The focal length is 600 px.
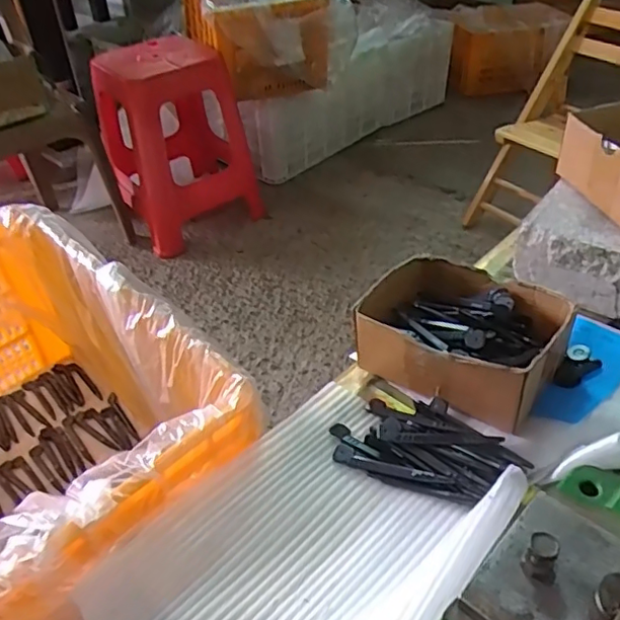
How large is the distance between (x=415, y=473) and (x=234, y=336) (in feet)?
3.234

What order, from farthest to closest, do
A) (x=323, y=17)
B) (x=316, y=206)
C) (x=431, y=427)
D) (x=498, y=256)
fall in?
1. (x=316, y=206)
2. (x=323, y=17)
3. (x=498, y=256)
4. (x=431, y=427)

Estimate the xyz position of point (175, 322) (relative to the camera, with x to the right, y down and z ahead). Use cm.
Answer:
(-12.9, 1.2, 57.7)

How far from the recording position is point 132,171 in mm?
1739

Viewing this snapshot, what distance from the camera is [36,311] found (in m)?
0.839

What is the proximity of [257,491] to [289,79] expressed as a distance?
1485mm

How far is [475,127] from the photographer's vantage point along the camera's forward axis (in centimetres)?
221.4

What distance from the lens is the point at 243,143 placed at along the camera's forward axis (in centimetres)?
172.2

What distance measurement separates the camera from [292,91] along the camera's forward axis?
5.764ft

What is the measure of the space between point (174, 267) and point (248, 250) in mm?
210

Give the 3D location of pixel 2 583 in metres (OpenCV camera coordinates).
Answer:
(-0.200, 0.177, 0.391)

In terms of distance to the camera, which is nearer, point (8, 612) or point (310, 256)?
point (8, 612)

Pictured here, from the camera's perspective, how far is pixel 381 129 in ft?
7.467

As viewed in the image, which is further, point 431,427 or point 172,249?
point 172,249

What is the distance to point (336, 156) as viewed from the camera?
6.613ft

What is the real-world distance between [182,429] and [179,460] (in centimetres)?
2.5

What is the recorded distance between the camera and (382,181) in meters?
1.945

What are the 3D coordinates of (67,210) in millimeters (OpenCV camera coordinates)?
(-786, -323, 1948)

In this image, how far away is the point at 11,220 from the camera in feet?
2.438

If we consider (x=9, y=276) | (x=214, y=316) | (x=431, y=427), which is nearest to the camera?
(x=431, y=427)

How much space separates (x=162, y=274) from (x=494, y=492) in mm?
1333

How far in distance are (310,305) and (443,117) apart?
3.870ft

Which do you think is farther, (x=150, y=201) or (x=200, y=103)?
(x=200, y=103)
